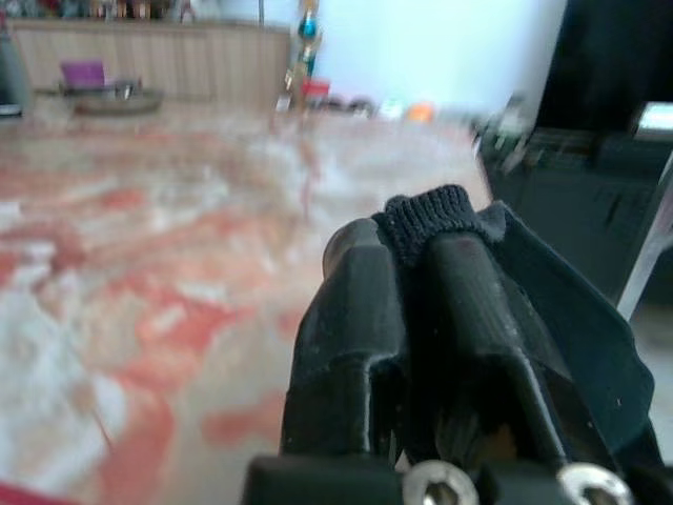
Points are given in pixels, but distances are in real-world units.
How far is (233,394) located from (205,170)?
356 millimetres

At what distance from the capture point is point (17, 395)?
0.613 ft

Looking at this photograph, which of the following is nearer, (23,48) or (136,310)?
(136,310)

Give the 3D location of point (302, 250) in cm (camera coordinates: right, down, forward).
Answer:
(-2.6, 0.3, 31.8)

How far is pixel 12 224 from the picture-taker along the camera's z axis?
0.35m

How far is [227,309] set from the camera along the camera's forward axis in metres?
0.25

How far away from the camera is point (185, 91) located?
110.4cm

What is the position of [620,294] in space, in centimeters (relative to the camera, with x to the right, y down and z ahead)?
(36.6, 6.1, 54.3)

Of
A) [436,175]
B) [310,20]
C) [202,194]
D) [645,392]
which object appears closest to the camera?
[645,392]

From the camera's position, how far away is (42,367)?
202mm

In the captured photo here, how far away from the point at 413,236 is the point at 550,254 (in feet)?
0.13

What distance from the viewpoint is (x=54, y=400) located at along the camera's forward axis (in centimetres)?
18.5

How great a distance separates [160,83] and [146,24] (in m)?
0.14

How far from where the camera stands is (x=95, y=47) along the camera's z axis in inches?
43.64

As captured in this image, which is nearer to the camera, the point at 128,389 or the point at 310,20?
the point at 128,389

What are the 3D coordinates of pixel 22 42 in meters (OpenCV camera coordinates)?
(-0.860, -0.557, 1.153)

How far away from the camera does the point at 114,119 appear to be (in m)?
0.78

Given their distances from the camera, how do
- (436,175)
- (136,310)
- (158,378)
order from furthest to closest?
1. (436,175)
2. (136,310)
3. (158,378)

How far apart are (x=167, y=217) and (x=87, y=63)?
680 millimetres

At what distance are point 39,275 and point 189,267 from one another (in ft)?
0.31

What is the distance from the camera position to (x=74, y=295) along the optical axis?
257 mm

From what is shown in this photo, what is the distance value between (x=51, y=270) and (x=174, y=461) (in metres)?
0.19

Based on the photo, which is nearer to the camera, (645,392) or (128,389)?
(645,392)
